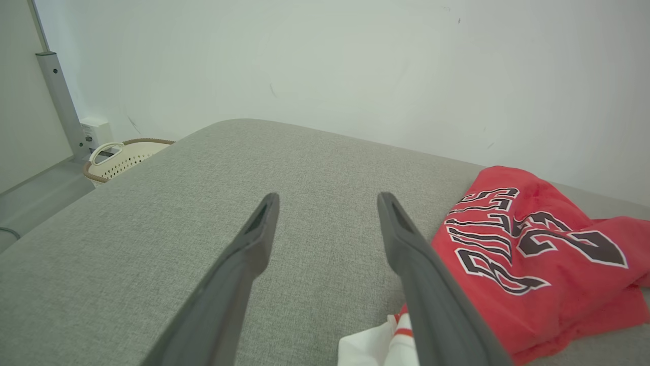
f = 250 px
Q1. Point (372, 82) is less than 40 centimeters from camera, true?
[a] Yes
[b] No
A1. [b] No

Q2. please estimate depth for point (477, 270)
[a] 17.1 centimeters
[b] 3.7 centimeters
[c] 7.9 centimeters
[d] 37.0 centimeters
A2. [a] 17.1 centimeters

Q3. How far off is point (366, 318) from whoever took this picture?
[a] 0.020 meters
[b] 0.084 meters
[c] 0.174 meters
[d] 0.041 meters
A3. [c] 0.174 meters

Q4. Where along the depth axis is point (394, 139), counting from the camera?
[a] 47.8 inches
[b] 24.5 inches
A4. [b] 24.5 inches

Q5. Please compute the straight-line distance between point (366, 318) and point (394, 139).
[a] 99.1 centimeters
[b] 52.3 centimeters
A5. [b] 52.3 centimeters

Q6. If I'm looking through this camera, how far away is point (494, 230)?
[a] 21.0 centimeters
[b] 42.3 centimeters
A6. [a] 21.0 centimeters

